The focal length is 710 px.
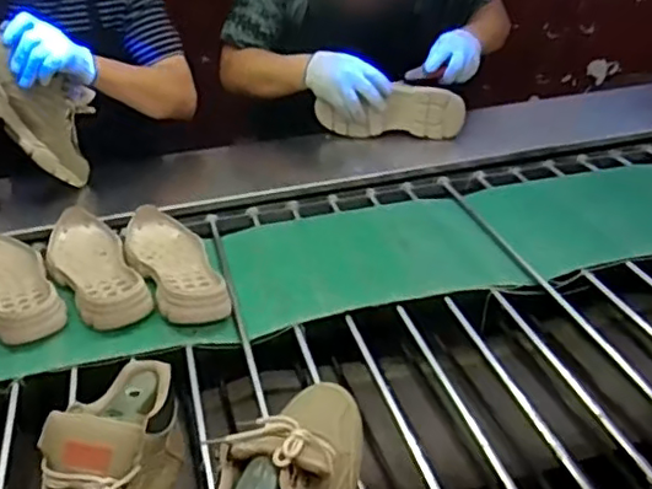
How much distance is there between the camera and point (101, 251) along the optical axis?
1.05 m

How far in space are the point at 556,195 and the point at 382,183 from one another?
0.29 meters

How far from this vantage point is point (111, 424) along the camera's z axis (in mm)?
601

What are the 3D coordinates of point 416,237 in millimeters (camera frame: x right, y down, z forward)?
(141, -10, 1107)

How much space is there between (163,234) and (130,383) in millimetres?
433

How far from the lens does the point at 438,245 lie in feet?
3.55

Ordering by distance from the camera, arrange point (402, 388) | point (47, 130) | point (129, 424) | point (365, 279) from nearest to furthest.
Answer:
point (129, 424) < point (365, 279) < point (47, 130) < point (402, 388)

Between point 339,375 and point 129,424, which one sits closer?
point 129,424

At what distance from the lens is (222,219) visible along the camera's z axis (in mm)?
1171

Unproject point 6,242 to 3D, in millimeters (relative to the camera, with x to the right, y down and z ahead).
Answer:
(-478, -3, 1065)

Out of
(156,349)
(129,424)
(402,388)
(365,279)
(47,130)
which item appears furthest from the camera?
(402,388)

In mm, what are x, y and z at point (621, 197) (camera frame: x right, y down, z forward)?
(493, -79, 1195)

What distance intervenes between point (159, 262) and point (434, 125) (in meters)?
0.59

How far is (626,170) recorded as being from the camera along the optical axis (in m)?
1.27

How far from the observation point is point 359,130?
137.4 cm

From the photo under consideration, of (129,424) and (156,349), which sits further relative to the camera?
(156,349)

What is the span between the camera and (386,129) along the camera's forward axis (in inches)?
53.24

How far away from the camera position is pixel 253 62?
1420 millimetres

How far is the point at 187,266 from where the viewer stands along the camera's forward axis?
102.8 cm

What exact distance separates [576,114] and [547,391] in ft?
1.79

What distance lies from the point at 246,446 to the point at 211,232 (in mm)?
599

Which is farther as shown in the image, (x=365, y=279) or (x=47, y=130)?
(x=47, y=130)

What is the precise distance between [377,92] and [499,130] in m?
0.25
